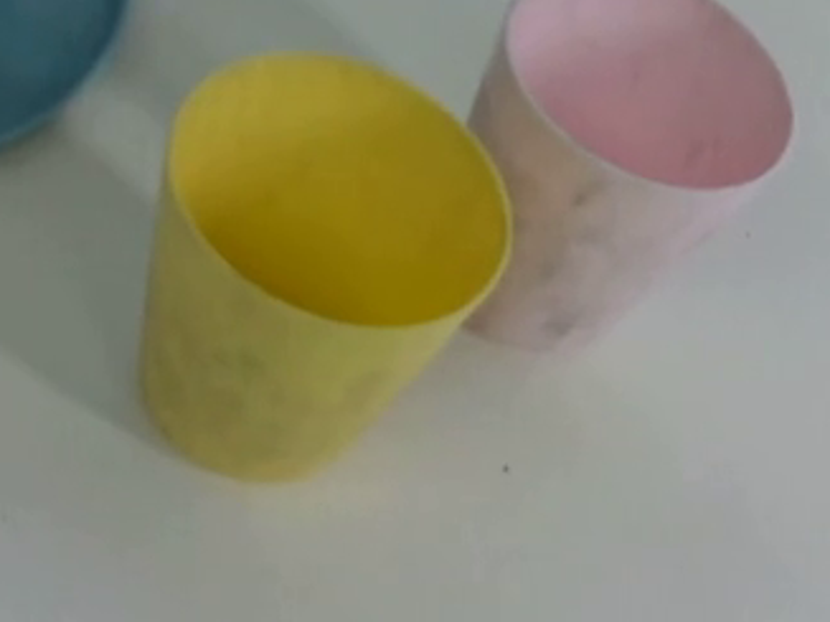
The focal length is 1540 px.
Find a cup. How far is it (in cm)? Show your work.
Pixel: (331, 237)
Edge pixels: (292, 476), (361, 65)
Apparent span = √((361 − 292)² + (476 − 65)²) = 417 px
Actual span ≈ 9.9 cm
Depth = focal length × actual span / apparent span = 1540 × 9.9 / 417 = 36.6 cm
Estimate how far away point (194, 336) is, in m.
0.331
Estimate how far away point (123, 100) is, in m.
0.437
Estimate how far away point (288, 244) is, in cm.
38.3
